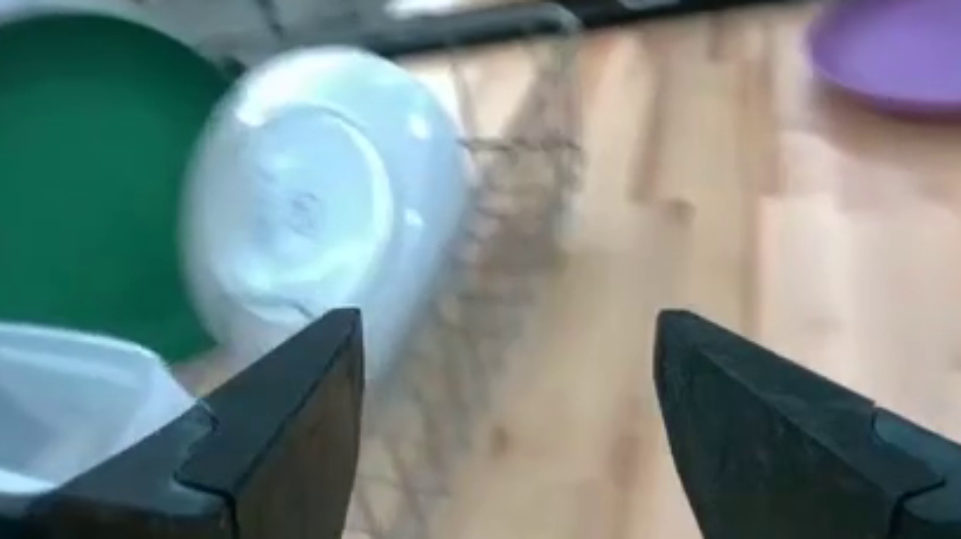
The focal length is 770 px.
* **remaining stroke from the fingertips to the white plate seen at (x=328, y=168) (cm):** 34
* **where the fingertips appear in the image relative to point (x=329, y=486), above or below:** above
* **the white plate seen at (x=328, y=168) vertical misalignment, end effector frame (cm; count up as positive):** -8
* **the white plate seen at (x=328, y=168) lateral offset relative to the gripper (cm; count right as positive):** -8
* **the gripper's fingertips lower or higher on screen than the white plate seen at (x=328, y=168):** lower
